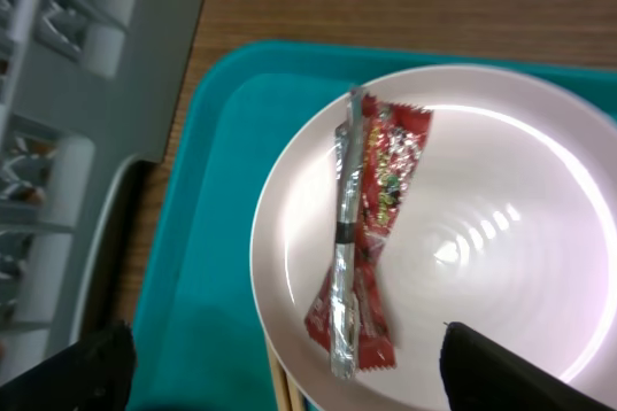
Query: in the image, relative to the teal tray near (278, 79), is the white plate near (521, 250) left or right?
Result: right
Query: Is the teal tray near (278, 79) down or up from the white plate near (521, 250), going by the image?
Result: up
